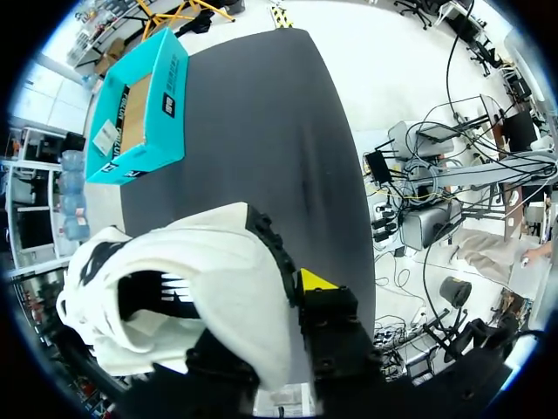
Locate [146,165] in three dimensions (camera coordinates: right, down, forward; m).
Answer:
(-0.336, -0.099, 0.355)

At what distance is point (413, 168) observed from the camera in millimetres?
934

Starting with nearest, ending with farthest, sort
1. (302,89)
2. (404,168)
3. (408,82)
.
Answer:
(302,89), (404,168), (408,82)

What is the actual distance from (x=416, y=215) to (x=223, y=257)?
1.104 meters

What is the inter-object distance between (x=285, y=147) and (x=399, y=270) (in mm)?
1328

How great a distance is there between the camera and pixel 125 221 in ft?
1.397

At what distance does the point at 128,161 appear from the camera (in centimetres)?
29.0

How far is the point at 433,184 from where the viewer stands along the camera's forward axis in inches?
31.22

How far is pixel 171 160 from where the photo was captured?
386 mm

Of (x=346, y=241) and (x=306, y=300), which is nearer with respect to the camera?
(x=306, y=300)

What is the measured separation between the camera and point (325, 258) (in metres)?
0.404

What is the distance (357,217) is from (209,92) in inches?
19.72

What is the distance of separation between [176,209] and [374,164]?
41.45 inches

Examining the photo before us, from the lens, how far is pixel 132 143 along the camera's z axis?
40.7 centimetres

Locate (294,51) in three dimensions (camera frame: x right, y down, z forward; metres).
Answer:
(0.032, -0.441, 0.392)

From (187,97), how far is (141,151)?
0.240m

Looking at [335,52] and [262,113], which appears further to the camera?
[335,52]

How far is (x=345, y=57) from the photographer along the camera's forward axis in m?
1.095

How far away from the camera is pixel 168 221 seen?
417 mm

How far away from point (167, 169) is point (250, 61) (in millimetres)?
379

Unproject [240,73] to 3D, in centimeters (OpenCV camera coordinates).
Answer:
(-11.7, -36.0, 39.9)

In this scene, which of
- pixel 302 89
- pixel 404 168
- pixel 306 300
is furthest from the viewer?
pixel 404 168
